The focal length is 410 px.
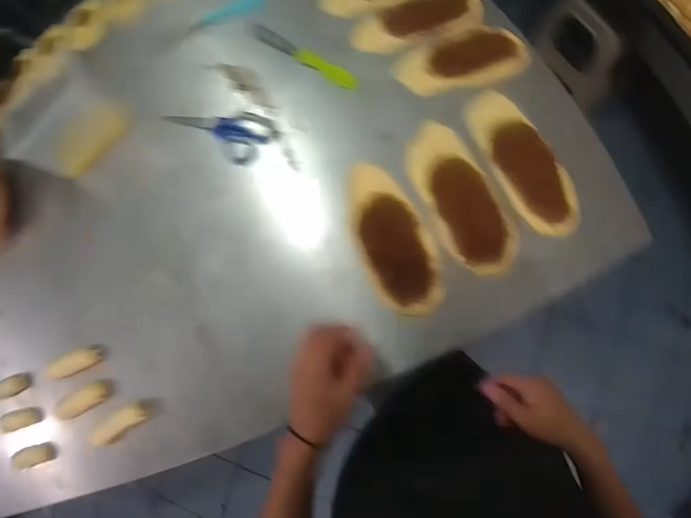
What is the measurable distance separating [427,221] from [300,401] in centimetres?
25.6

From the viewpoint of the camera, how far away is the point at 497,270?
0.473 metres

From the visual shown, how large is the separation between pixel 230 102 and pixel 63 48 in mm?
477

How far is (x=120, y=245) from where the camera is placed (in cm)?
54.5

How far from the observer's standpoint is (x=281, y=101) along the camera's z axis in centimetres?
54.9

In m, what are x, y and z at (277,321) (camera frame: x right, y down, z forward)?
(-0.086, 0.078, 0.510)

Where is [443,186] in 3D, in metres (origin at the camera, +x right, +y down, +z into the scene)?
(0.122, -0.092, 0.503)

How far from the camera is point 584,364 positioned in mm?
1214

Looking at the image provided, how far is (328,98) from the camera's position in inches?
21.03

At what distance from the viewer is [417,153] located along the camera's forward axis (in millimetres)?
503

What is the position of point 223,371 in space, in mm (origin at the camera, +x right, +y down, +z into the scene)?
(-157, 143, 499)

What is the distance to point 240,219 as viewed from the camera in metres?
0.533

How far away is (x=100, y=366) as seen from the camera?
0.516 m

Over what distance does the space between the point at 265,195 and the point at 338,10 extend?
32.9 centimetres

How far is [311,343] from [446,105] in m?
0.353

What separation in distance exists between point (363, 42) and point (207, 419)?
0.574 m

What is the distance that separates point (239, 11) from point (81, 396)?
2.214ft

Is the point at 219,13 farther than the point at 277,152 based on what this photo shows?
Yes

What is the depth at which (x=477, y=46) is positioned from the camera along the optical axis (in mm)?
513
